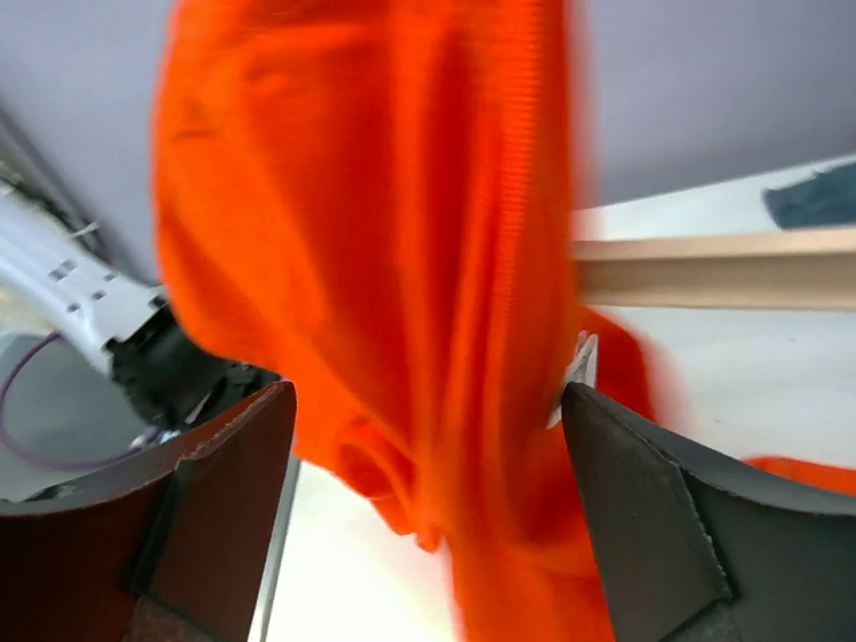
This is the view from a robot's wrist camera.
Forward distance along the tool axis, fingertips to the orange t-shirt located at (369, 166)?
Around 3.4 centimeters forward.

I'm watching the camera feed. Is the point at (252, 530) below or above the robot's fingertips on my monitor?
In the photo, the point at (252, 530) is below the robot's fingertips.

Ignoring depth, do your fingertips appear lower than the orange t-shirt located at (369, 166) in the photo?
Yes.

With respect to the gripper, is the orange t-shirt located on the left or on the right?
Hmm, left.

